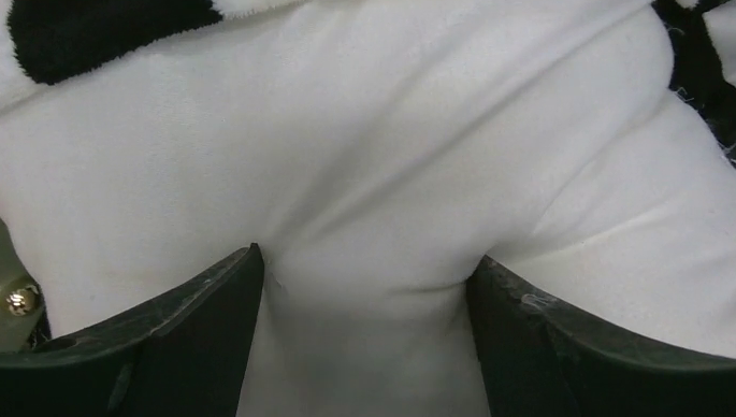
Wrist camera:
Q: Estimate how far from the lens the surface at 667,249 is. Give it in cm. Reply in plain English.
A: Roughly 13.6 centimeters.
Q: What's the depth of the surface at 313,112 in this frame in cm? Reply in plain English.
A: About 13.3 centimeters.
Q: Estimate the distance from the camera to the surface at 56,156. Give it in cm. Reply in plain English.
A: Roughly 14.2 centimeters.
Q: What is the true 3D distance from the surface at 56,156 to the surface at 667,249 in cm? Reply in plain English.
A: Roughly 18.7 centimeters in a straight line.
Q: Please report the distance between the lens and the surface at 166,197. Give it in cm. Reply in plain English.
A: Around 14.1 centimeters.
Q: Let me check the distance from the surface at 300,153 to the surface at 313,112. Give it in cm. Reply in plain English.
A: Around 1.2 centimeters, point to point.
